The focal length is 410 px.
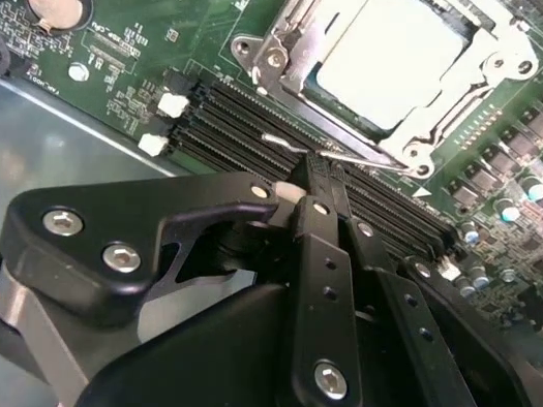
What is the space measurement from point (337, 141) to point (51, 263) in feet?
0.437

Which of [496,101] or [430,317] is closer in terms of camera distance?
[430,317]

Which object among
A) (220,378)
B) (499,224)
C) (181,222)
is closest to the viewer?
(220,378)

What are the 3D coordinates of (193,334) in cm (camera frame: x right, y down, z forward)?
(-1.3, 2.2, 6.8)

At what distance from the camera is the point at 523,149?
16.5 centimetres

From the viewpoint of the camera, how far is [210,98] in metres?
0.170

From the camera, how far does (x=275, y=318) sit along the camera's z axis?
0.260 ft

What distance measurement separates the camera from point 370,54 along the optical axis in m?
0.148

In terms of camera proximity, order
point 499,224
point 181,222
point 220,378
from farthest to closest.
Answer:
point 499,224
point 181,222
point 220,378

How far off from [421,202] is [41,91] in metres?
0.176

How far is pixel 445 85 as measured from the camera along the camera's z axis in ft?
0.503

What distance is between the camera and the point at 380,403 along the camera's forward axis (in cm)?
7.0

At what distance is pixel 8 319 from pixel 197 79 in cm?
10.7

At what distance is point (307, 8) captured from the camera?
0.144 m

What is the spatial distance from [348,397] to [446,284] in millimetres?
65

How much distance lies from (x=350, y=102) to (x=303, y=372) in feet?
0.395

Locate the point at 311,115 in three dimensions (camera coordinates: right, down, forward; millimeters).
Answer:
(17, -37, 170)

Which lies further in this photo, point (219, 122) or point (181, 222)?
point (219, 122)

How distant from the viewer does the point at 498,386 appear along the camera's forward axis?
0.284 ft

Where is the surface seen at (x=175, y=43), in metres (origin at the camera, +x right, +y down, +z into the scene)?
(-0.038, -0.063, 0.161)

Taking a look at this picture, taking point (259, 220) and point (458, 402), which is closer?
point (458, 402)

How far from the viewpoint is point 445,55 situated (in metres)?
0.147

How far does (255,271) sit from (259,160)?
8.2cm
